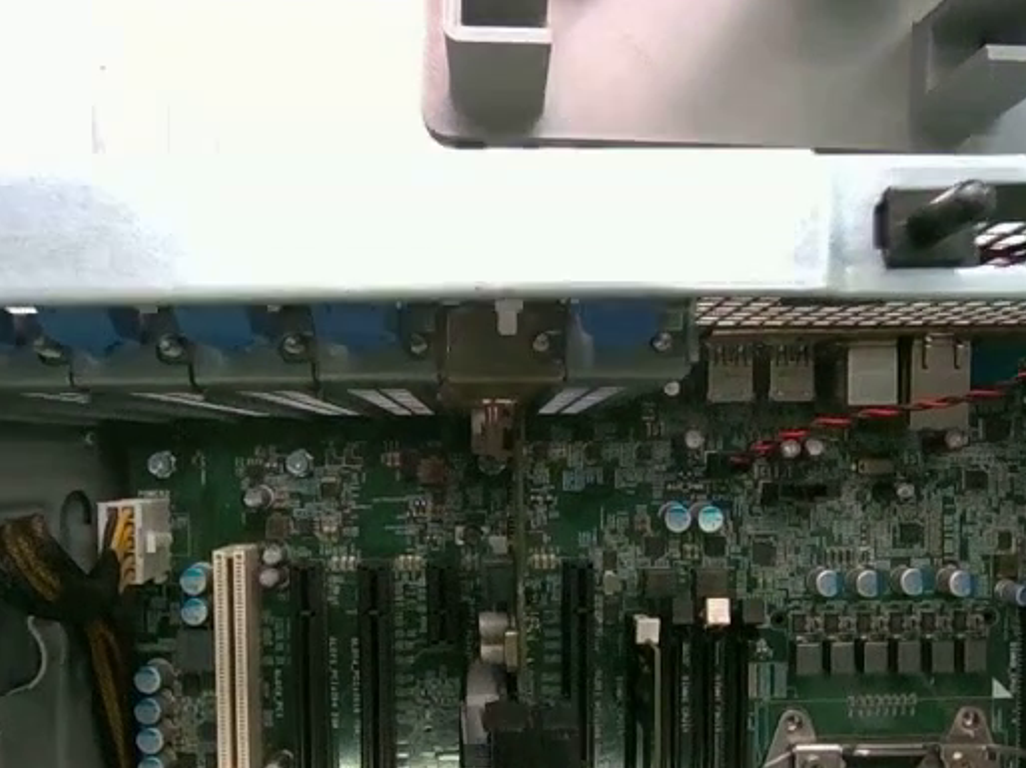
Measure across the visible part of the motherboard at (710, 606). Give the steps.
Physical size ≈ 27.2 cm
Edges: (140, 592), (1022, 615)
Apparent size = √((1022 - 140)² + (615 - 592)²) = 882 px
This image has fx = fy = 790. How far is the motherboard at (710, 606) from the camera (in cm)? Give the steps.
Depth = focal length · physical size / apparent size = 790 · 27.2 / 882 = 24.4 cm
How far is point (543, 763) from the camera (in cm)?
13.9
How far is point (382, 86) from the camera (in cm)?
25.2
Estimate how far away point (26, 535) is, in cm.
17.3
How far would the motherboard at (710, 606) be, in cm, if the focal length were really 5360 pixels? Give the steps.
Depth = focal length · physical size / apparent size = 5360 · 27.2 / 882 = 165.3 cm
